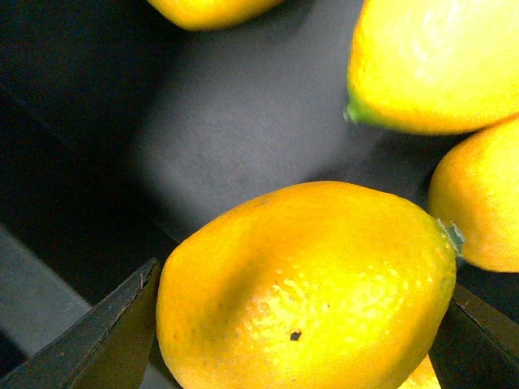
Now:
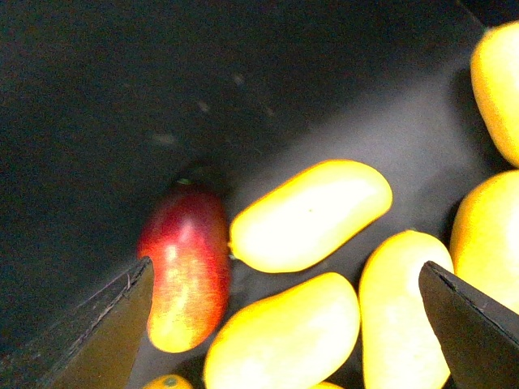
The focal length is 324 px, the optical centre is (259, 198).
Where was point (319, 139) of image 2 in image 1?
out of view
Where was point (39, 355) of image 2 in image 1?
on the gripper
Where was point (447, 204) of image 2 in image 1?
out of view
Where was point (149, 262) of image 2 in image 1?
on the gripper
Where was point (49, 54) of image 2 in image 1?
out of view
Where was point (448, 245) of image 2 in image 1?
out of view
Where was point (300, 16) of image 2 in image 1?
out of view
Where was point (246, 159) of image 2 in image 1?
out of view
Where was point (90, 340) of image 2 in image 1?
on the gripper
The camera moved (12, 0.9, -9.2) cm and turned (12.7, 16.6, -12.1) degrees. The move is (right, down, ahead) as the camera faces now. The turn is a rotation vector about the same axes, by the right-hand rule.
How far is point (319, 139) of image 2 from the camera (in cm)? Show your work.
In image 1: out of view, so can't triangulate
Depth ≈ 27.3 cm
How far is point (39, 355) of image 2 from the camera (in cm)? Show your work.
In image 1: it moves with the camera, so can't triangulate
Depth ≈ 6.1 cm
